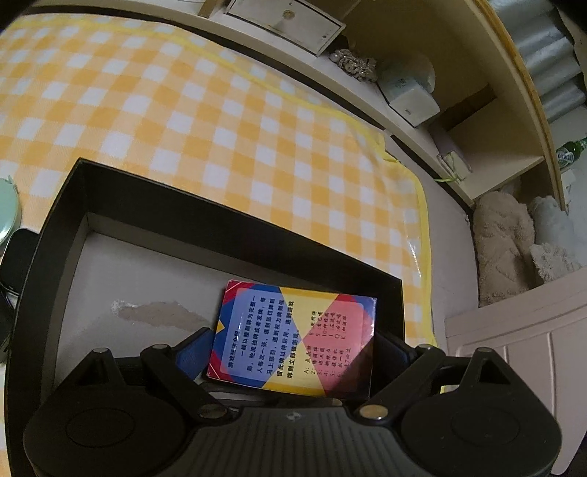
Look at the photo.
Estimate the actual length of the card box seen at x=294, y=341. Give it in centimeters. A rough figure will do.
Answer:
8cm
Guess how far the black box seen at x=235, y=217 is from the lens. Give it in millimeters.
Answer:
120mm
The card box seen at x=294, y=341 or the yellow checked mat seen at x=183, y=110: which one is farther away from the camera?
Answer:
The yellow checked mat
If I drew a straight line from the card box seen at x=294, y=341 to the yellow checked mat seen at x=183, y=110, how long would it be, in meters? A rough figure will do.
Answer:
0.19m
